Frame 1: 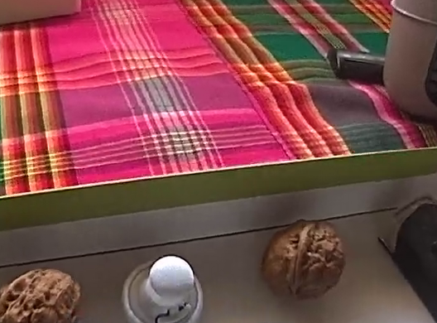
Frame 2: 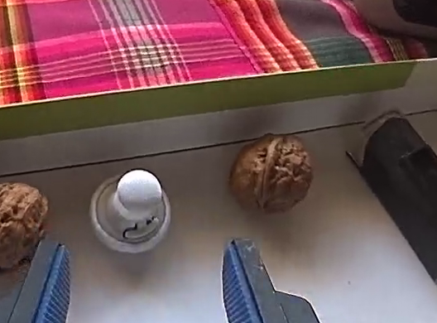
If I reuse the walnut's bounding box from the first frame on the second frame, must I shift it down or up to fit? up
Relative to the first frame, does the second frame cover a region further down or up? down
